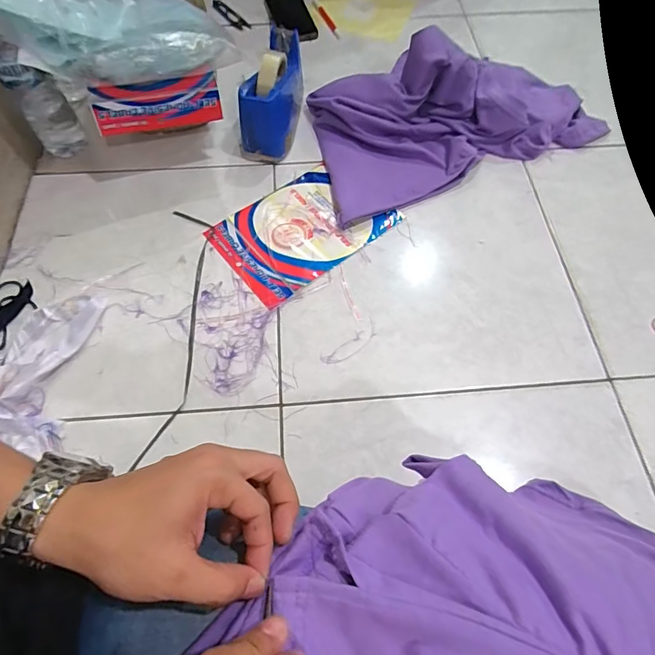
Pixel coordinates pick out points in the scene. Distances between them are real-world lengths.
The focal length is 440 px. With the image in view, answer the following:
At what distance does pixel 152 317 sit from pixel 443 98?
52.8cm

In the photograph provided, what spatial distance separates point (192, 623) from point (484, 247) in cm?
54.8

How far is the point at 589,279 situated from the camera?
58.5cm

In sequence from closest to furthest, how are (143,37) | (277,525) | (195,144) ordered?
(277,525) → (143,37) → (195,144)

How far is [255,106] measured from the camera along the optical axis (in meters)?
0.62

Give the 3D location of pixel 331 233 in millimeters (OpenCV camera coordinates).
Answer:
(6, -134, 623)

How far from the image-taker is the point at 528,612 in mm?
257

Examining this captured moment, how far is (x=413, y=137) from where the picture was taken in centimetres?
67.6

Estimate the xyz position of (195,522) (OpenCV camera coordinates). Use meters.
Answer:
(-0.073, 0.108, 0.242)

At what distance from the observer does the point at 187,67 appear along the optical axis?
567 mm

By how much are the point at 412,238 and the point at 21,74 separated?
21.76 inches

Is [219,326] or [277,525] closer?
[277,525]

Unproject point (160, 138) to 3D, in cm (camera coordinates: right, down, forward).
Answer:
(-27.3, -30.8, 71.5)

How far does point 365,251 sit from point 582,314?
0.959 feet

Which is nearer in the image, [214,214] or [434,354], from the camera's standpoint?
[434,354]

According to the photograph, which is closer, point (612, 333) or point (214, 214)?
point (612, 333)

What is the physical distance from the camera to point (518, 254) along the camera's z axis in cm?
60.4

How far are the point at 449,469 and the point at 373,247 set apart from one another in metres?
0.36

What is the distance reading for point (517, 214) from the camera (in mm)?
632

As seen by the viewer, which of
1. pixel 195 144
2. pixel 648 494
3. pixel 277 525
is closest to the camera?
pixel 277 525

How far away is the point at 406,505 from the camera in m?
0.29

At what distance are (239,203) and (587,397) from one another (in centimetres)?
52.9

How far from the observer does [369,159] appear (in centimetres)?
66.6
